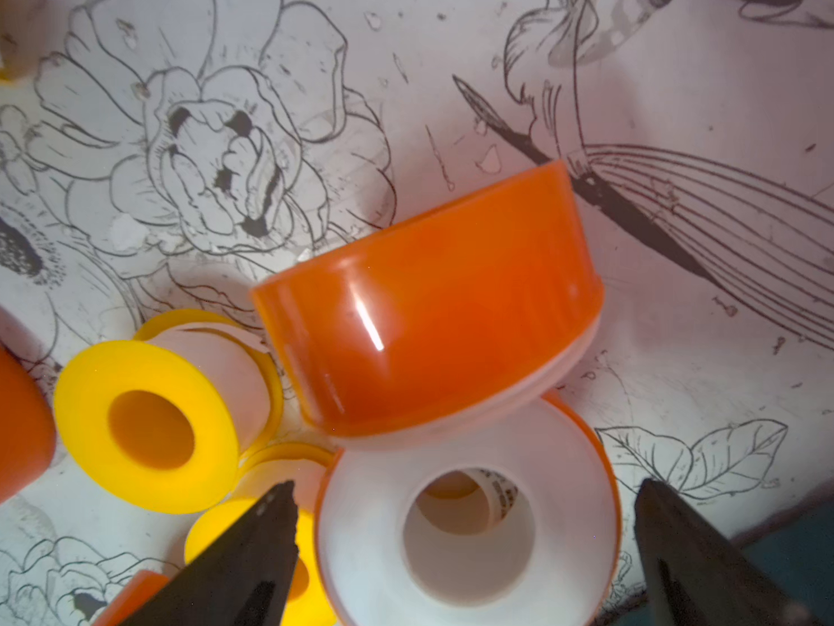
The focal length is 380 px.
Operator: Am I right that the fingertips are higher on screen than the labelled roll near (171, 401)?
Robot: No.
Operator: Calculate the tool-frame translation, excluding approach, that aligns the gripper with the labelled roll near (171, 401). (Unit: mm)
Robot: I'd say 90mm left and 10mm up.
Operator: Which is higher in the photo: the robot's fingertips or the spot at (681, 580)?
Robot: In the photo, the robot's fingertips appear higher than the spot at (681, 580).
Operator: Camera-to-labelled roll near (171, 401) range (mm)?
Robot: I'd estimate 114mm.
